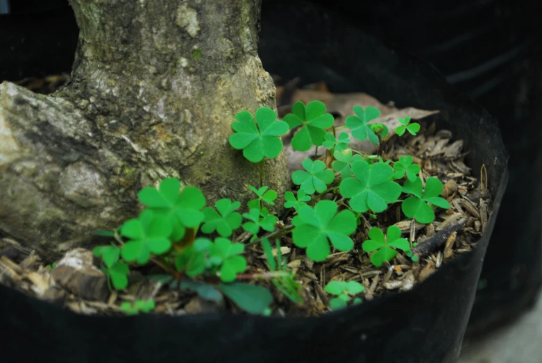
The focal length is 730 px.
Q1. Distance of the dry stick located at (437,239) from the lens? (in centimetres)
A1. 25.8

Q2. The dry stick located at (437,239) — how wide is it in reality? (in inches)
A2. 0.2

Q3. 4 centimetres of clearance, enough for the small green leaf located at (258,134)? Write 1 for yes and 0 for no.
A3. 1

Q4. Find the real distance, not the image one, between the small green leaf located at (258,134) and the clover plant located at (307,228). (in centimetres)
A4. 3.9

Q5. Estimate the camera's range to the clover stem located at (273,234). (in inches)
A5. 9.6

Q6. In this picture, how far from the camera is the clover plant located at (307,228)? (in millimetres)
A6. 232

